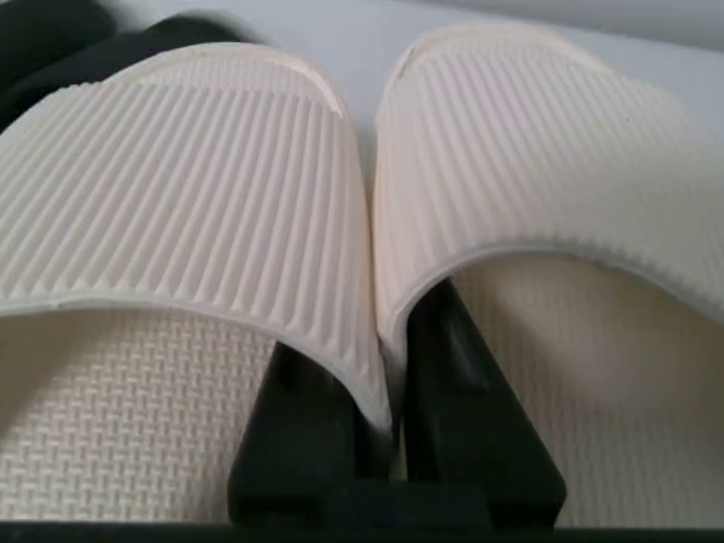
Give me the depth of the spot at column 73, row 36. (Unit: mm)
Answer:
255 millimetres or so.
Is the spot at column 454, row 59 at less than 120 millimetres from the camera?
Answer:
No
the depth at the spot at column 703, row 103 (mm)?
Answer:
Roughly 291 millimetres.
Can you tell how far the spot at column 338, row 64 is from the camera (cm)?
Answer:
The spot at column 338, row 64 sits about 29.6 centimetres away.
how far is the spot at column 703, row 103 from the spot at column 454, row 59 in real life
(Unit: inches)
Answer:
It's about 8.6 inches.
